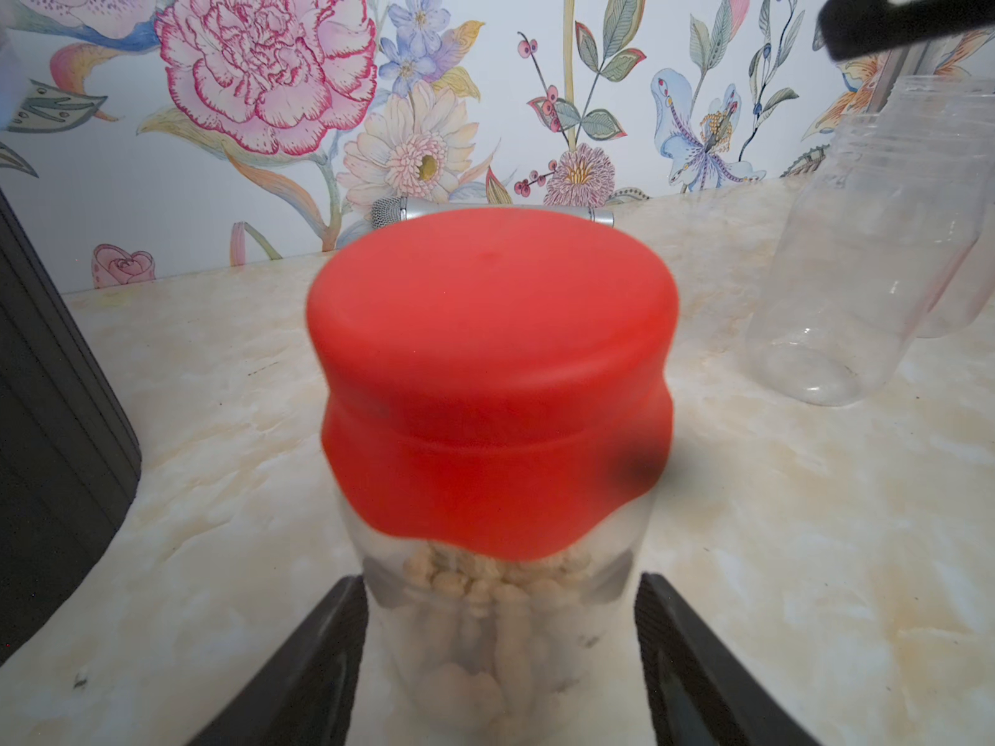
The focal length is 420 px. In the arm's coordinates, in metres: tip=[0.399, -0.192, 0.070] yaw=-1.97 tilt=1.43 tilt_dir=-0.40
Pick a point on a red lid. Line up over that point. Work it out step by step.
Red lid: pixel (465, 379)
Going straight down, the gripper lands at: (504, 712)
Offset right in the image ≈ -0.004 m
Offset up in the image ≈ -0.009 m (measured in the arm's xy plane; from this camera angle, the point appears above the landing spot)
Image right, in the arm's axes = (cos(yaw), sin(yaw)) = (cos(-1.97), sin(-1.97)) = (-0.389, -0.921)
Image up, in the arm's axes = (-sin(yaw), cos(yaw)) = (0.921, -0.389)
Move = offset right × image right + offset up × image up = -0.004 × (-0.389, -0.921) + (-0.009) × (0.921, -0.389) = (-0.007, 0.007) m
Goal = tip + move = (0.399, -0.192) + (-0.007, 0.007) = (0.392, -0.185) m
Length of the move = √((-0.007)² + 0.007²) = 0.010 m
Lined up before the move (within 0.02 m)? 0.010 < 0.02, so yes
